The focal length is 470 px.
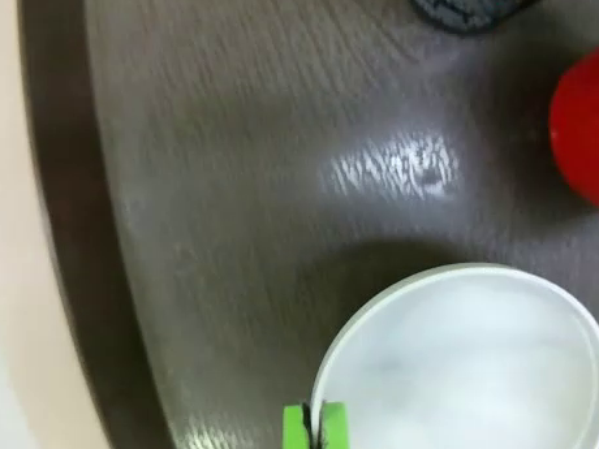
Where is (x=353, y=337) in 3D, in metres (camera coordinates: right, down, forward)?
(0.017, 0.036, 0.145)

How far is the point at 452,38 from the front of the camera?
0.161 metres

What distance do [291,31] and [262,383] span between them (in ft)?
0.452

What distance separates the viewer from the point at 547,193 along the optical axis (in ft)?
0.557

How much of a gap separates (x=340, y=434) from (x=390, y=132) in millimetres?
106

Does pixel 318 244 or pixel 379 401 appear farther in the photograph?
pixel 318 244

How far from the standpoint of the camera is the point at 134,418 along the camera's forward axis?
0.586 feet

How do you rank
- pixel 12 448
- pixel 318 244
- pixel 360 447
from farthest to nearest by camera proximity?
pixel 12 448 > pixel 318 244 > pixel 360 447

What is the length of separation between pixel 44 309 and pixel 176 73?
0.116 metres

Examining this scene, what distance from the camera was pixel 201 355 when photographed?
0.605 ft

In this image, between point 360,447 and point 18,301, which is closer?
point 360,447

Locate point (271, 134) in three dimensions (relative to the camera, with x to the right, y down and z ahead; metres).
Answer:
(-0.010, -0.033, 0.169)

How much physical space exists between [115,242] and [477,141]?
0.145 metres

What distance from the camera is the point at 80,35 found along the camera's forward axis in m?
0.164

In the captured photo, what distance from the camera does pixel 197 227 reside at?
176 millimetres

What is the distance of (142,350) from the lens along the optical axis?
0.184 meters

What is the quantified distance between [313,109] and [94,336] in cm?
11.9

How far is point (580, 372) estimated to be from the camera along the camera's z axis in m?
0.138

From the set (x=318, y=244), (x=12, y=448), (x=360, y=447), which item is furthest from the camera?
(x=12, y=448)

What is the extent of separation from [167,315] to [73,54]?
0.366 ft

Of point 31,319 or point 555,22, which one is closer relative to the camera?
point 555,22

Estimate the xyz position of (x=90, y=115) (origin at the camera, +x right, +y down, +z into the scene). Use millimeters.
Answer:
(-81, -44, 169)

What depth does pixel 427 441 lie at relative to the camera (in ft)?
0.511
